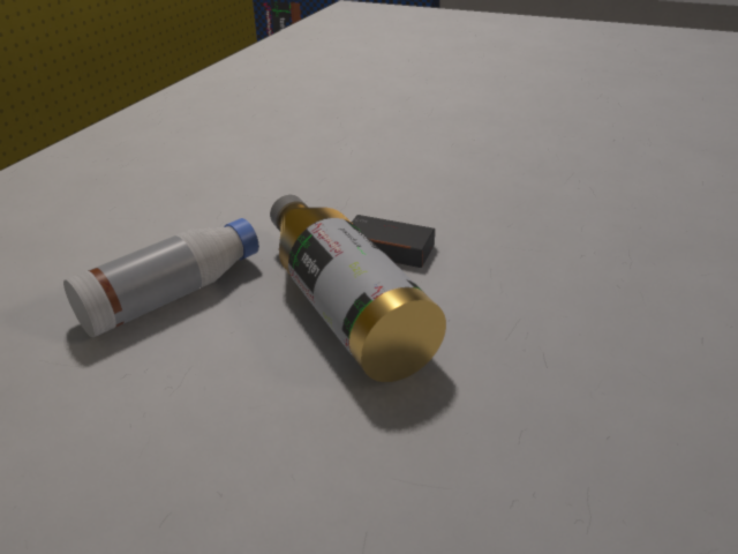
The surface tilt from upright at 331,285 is 38 degrees.
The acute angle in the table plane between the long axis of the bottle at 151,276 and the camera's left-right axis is 43 degrees.
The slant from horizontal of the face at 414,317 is 90 degrees.
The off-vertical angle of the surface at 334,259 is 63 degrees.
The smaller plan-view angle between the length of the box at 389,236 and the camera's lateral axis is 21 degrees.
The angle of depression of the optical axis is 35 degrees.
